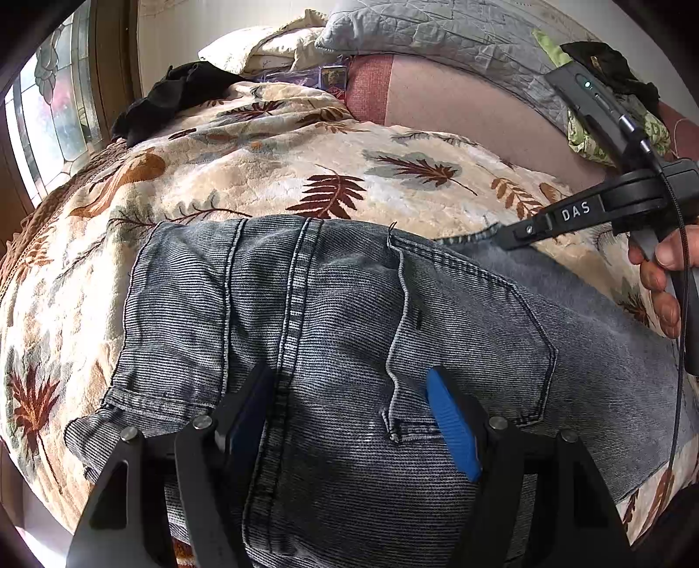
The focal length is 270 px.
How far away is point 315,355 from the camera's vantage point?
107mm

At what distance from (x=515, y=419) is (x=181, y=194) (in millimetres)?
335

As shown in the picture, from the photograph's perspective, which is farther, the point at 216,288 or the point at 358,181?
the point at 358,181

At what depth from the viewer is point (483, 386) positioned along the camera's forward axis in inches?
4.76

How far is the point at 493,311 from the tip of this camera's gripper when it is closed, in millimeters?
99

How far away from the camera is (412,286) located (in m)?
0.133

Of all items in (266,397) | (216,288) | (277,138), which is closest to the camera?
(266,397)

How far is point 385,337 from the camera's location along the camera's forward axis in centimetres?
11.5

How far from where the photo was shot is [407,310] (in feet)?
0.408

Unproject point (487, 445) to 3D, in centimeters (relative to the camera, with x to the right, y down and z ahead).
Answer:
(4.2, 4.4, 6.4)

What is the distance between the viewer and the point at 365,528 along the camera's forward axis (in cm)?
7.1

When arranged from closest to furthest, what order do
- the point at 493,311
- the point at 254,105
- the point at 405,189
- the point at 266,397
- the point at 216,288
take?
the point at 266,397 < the point at 216,288 < the point at 493,311 < the point at 405,189 < the point at 254,105

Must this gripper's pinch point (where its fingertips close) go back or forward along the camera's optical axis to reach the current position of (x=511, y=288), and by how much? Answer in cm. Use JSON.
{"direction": "forward", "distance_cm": 4.0}

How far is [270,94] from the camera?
1.414ft

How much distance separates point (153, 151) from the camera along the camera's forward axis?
24.0 cm

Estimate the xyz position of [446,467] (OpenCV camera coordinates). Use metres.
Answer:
(0.040, 0.068, 0.088)

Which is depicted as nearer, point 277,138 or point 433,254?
point 433,254

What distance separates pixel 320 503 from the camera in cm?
7.7

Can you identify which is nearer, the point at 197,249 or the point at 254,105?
the point at 197,249

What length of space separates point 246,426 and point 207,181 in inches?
9.80

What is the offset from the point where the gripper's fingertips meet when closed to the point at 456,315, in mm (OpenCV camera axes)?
(59, -27, 6)

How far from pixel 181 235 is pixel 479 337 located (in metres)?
0.183

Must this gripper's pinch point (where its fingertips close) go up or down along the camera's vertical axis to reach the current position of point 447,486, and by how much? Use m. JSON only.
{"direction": "down", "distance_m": 0.040}

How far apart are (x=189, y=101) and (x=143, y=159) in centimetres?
34.9

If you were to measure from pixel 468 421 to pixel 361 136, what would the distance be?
0.438 meters

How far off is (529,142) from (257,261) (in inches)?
26.08

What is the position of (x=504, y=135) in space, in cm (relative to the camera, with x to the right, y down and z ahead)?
(35.6, -37.5, 44.5)
